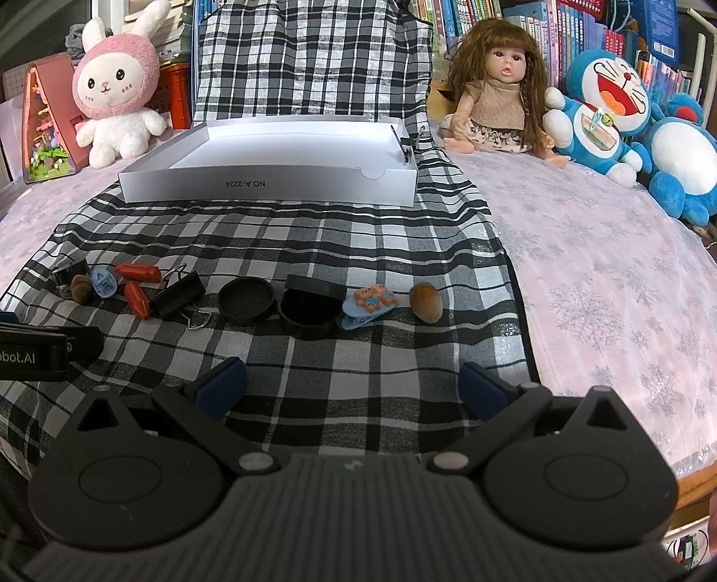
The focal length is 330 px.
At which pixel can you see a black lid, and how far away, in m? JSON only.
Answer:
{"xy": [245, 300], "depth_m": 0.186}

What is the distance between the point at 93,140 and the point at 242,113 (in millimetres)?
292

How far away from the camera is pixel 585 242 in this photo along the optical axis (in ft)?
0.863

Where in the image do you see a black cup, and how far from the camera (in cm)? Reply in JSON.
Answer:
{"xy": [309, 309], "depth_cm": 17.6}

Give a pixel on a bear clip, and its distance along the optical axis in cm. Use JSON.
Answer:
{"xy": [370, 302], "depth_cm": 17.6}

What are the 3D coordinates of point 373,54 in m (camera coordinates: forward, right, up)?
(0.446, 0.030, 0.373)

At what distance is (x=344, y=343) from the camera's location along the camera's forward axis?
0.557 feet

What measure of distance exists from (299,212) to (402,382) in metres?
0.174

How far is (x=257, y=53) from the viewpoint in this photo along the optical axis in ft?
1.434

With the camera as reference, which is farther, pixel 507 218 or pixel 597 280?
pixel 507 218

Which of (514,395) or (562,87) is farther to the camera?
(562,87)

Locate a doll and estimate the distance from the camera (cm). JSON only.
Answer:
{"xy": [498, 85], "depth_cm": 41.4}

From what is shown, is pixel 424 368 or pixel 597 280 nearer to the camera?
pixel 424 368

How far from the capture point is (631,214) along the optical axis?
0.323m

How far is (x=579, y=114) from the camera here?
407mm

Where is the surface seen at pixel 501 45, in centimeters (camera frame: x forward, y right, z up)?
(36.2, 21.6, 35.4)

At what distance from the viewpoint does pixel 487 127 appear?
461mm

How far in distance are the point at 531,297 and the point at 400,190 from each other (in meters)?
0.140

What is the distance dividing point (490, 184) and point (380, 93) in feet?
0.826

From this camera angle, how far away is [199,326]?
0.569 feet

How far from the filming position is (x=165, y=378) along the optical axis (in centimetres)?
14.7
